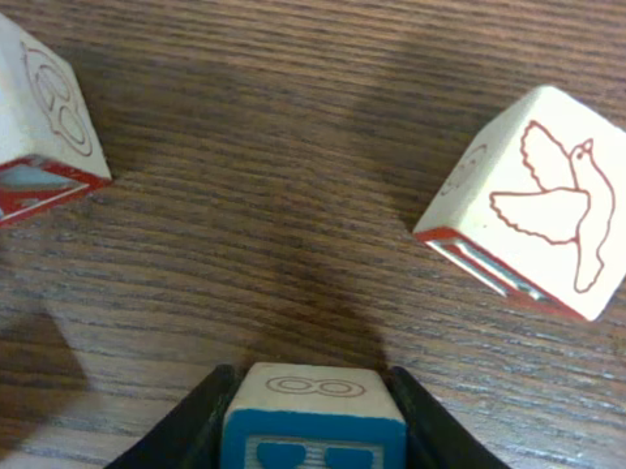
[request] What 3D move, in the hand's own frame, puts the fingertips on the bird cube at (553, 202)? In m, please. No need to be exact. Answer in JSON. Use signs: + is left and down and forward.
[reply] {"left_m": -0.04, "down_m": -0.04, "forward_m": 0.00}
